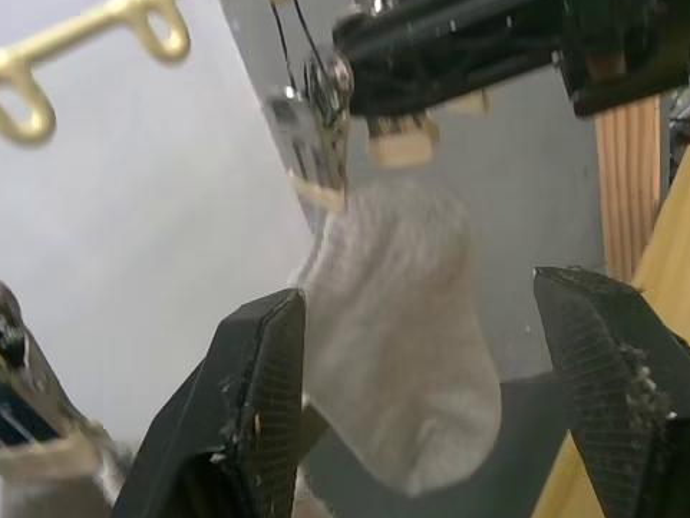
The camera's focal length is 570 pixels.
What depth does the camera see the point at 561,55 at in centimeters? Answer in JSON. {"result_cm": 14.1}
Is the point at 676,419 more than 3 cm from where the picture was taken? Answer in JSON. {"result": true}
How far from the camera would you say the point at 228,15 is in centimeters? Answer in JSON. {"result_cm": 86.5}
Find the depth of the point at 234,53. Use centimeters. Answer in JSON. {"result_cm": 99.3}
